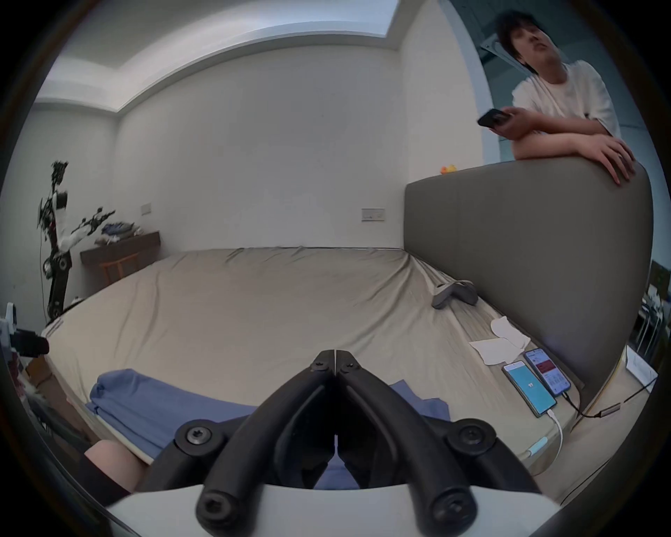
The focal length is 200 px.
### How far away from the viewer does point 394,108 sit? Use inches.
Maybe 46.3in.

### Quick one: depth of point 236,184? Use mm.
Somewhere near 1339mm.

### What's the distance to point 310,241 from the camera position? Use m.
That's 1.499m.

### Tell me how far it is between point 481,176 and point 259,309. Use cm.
Close to 91.2cm.

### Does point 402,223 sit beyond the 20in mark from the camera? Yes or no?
yes

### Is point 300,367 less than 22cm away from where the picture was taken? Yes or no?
no

